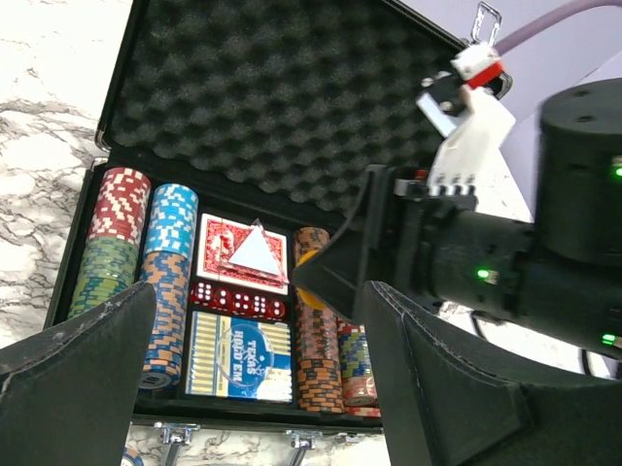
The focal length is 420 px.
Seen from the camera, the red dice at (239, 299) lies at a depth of 36.3 centimetres.
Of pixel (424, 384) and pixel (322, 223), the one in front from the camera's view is pixel (424, 384).
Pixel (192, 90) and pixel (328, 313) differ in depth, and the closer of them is pixel (192, 90).
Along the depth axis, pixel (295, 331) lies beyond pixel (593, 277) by 18.3 centimetres.
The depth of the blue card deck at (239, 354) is 33.6 centimetres.
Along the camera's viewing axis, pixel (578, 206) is 17.3 centimetres out.
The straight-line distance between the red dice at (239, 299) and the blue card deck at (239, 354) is 4.9 centimetres.
